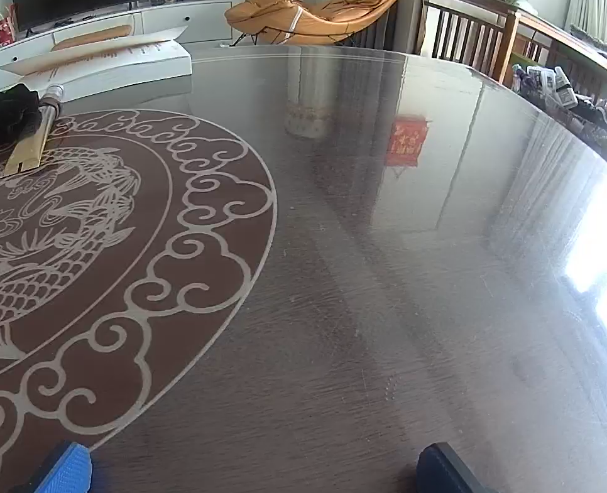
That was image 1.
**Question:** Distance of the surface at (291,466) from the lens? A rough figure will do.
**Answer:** 10 cm

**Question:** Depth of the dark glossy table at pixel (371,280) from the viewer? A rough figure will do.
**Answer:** 17 cm

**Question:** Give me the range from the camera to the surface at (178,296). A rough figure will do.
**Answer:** 15 cm

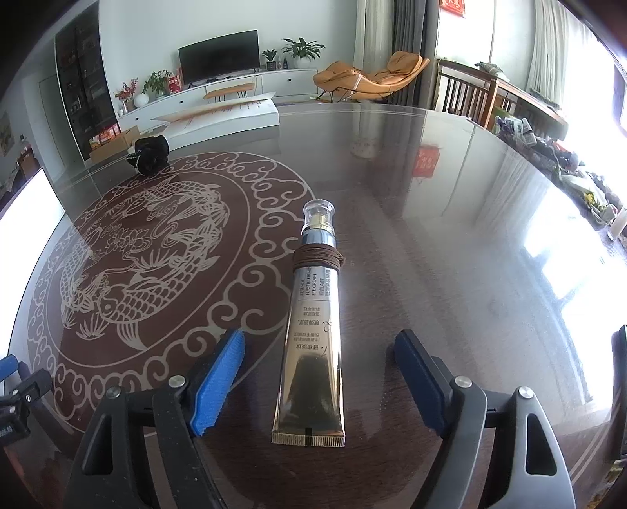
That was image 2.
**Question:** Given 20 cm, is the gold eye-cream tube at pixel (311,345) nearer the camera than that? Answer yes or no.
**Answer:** yes

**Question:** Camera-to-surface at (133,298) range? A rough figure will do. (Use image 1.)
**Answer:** 15 cm

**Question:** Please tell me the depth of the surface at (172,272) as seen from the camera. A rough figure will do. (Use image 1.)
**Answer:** 16 cm

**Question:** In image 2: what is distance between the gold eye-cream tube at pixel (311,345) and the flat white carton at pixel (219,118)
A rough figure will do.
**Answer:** 38 cm

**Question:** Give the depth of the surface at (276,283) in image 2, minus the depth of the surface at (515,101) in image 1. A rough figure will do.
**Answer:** -34 cm

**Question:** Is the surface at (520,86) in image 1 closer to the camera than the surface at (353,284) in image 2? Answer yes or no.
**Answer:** no

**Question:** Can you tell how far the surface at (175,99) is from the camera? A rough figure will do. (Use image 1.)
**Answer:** 32 cm

